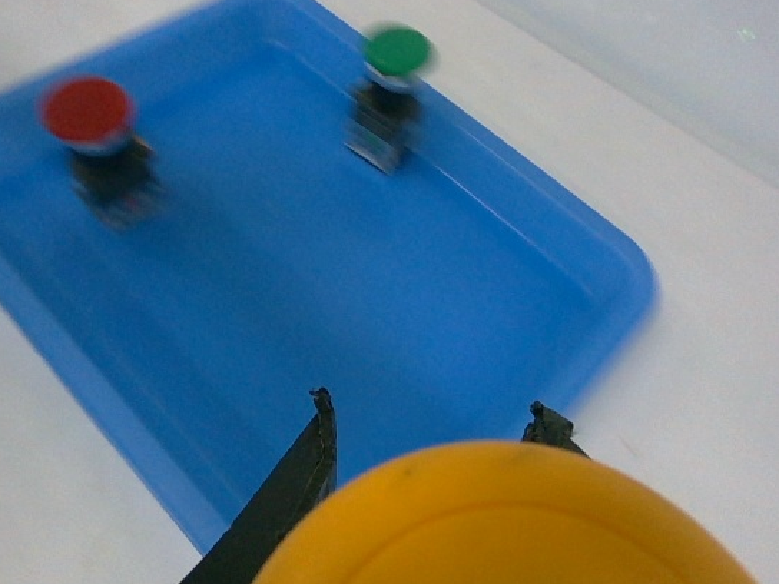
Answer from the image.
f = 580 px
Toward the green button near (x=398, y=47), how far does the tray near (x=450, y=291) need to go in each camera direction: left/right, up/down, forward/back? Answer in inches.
1.2 inches to the left; 4.9 inches up; 0.8 inches back
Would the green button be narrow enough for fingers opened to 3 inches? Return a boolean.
true
